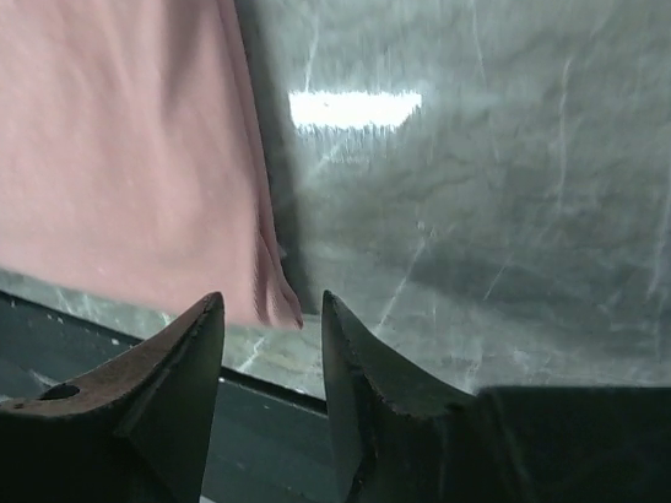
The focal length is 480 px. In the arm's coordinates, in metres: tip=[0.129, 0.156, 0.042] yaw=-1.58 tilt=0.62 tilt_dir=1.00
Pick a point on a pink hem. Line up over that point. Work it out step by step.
Pink hem: pixel (285, 302)
Going straight down, the gripper lands at: (322, 253)
Error right in the picture ≈ -0.009 m
Error up in the picture ≈ -0.020 m
Picture right, in the arm's axes = (cos(yaw), sin(yaw)) = (cos(-1.58), sin(-1.58)) = (-0.009, -1.000)
Picture up, in the arm's axes = (-sin(yaw), cos(yaw)) = (1.000, -0.009)
Move = error right × picture right + error up × picture up = -0.009 × (-0.009, -1.000) + (-0.020) × (1.000, -0.009) = (-0.020, 0.009) m
Target = tip + move = (0.129, 0.156) + (-0.020, 0.009) = (0.109, 0.165) m
Length of the move = √((-0.020)² + 0.009²) = 0.022 m
Lined up before the move (within 0.02 m)? 0.022 ≥ 0.02, so no
